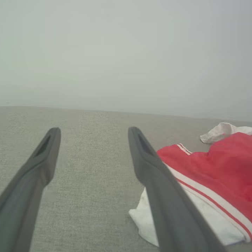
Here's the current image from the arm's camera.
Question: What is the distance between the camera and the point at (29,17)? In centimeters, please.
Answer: About 48.3cm.

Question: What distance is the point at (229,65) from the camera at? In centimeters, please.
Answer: Around 66.3cm.

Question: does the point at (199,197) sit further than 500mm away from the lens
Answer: nope

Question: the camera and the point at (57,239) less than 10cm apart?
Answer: nope

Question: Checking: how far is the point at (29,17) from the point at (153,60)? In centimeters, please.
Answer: The distance is about 43.5cm.

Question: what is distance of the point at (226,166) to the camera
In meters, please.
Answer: Looks like 0.289m.

